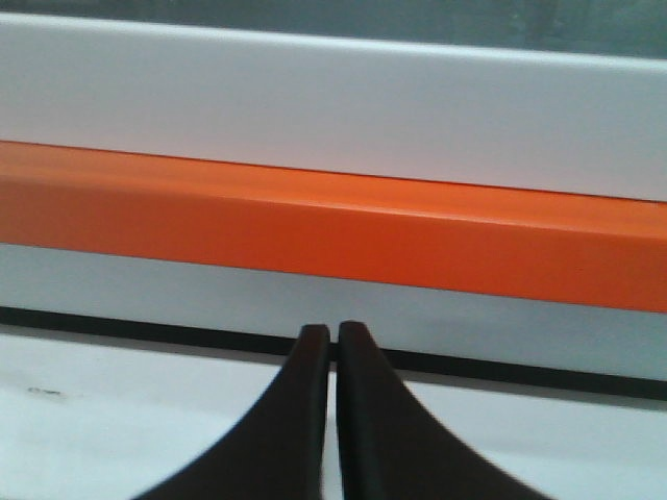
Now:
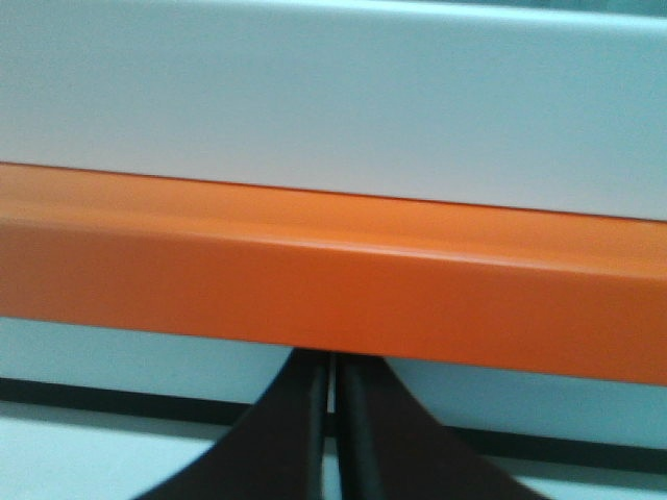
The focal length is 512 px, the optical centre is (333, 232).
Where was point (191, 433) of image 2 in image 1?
[247, 356]
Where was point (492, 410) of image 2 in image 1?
[482, 338]
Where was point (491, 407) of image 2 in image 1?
[481, 336]
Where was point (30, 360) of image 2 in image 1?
[123, 299]
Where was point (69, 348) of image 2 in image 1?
[154, 289]
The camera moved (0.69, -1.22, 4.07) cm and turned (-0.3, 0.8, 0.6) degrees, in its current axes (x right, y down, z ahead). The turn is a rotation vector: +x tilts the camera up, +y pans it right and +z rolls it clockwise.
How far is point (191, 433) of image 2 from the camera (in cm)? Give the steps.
In image 1: (247, 356)
Lens distortion: small
With the camera's turn undone = (247, 356) rotated by (0.3, -0.8, -0.6) degrees = (241, 354)
Disparity in y = 354 - 433 = -79 px
Pixels from centre = 354 - 232 = 122 px
Depth = (focal length * move down - pixels from centre * move ahead) / disparity = (512 * (-1.22) - 122 * 4.07) / (-79) = (-624.64 - 496.54) / (-79) = -1121.18 / (-79) = 14.2 cm
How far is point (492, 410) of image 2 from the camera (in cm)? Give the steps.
In image 1: (482, 338)
Lens distortion: small
With the camera's turn undone = (482, 338) rotated by (0.3, -0.8, -0.6) degrees = (475, 333)
Disparity in y = 333 - 410 = -77 px
Pixels from centre = 333 - 232 = 101 px
Depth = (focal length * move down - pixels from centre * move ahead) / disparity = (512 * (-1.22) - 101 * 4.07) / (-77) = (-624.64 - 411.07) / (-77) = -1035.71 / (-77) = 13.5 cm
